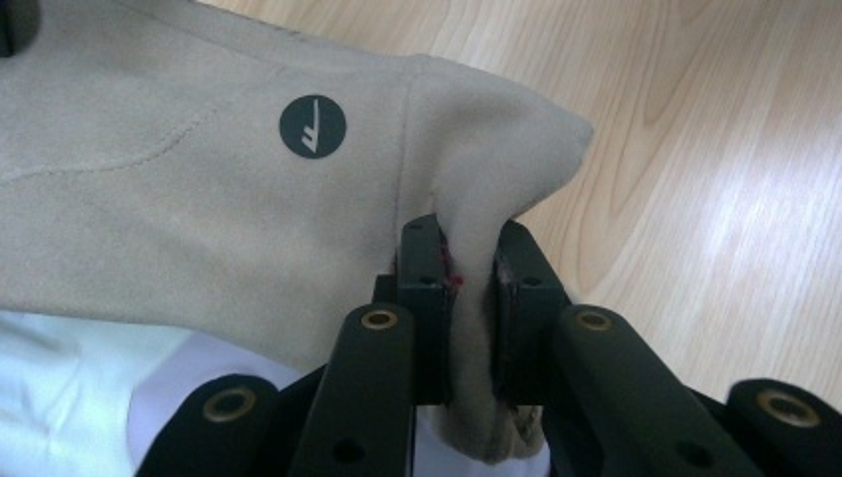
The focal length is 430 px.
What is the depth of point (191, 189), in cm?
12.1
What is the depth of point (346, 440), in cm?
4.9
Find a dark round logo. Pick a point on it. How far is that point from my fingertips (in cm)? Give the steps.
Where the fingertips would meet: at (457, 267), depth ≈ 11.4 cm
Dark round logo: at (310, 124), depth ≈ 12.7 cm
Ahead = object depth - fingertip depth = 12.7 - 11.4 = 1.3 cm
Right of the fingertips ≈ -4.2 cm
Down from the fingertips ≈ -4.1 cm
Total distance = √(ahead² + right² + down²) = √(1.3² + (-4.2)² + (-4.1)²) = 6.0 cm
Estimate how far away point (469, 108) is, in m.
0.116
